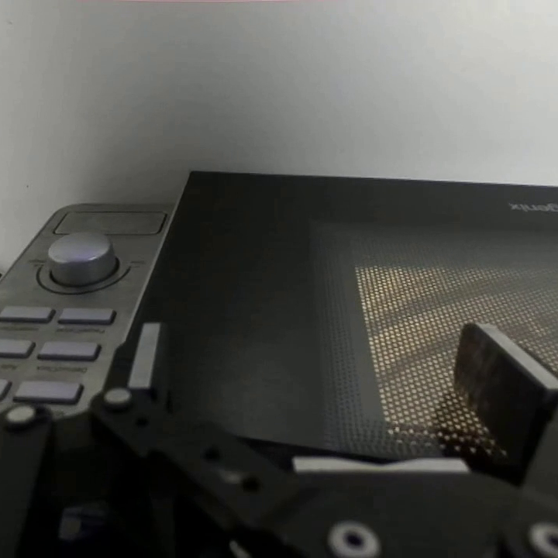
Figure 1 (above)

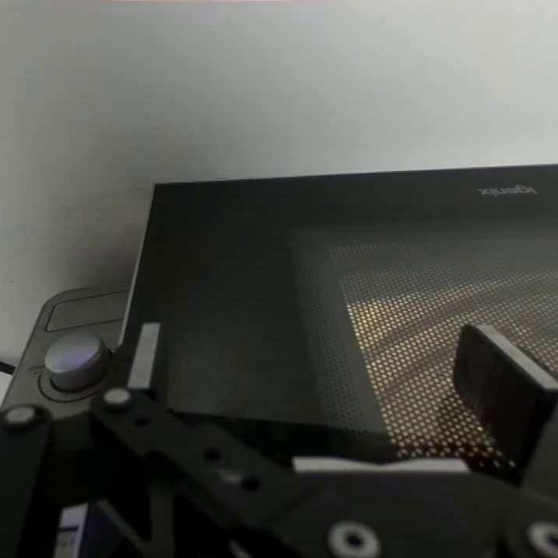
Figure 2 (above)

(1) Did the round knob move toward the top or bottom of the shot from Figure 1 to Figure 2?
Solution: bottom
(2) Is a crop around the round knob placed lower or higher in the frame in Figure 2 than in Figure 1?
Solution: lower
